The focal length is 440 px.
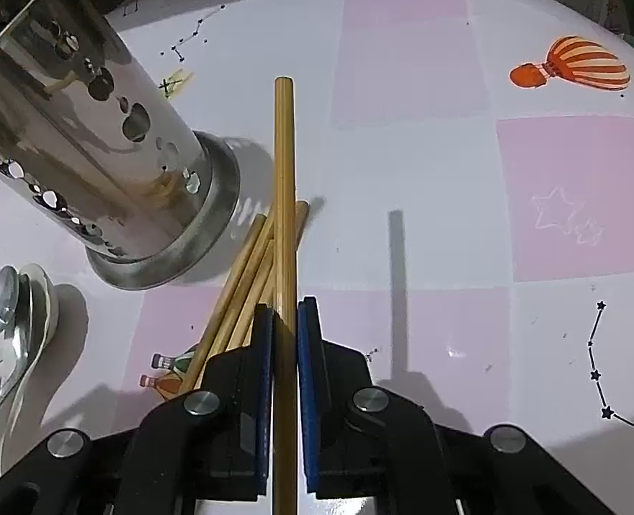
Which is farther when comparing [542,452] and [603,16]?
[603,16]

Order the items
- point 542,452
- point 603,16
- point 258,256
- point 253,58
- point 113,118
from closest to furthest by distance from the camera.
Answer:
point 542,452 < point 113,118 < point 258,256 < point 253,58 < point 603,16

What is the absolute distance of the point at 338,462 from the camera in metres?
0.073

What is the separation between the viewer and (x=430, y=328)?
19.3cm

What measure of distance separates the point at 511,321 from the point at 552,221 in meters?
0.055

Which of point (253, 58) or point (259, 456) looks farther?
point (253, 58)

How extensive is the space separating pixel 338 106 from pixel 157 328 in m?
0.174

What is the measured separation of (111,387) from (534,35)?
1.141 ft

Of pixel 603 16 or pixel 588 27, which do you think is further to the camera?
pixel 603 16

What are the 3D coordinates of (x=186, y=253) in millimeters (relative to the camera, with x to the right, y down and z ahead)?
(-74, -1, 246)

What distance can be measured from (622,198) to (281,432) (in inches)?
7.72

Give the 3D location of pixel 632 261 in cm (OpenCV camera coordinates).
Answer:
(15.1, 0.7, 17.3)

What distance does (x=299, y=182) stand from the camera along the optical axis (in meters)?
0.251

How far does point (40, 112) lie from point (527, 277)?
0.225 metres

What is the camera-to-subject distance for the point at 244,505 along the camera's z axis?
17.8 cm

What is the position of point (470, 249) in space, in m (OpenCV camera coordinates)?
(0.073, -0.003, 0.204)

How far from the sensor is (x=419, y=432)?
7.4cm

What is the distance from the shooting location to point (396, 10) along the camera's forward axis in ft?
0.970

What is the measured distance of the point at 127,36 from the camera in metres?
0.390

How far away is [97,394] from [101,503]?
187 millimetres

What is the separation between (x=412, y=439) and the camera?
7.3 cm

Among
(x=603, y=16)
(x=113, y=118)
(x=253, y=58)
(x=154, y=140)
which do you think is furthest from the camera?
(x=603, y=16)

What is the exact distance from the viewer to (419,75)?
260 mm
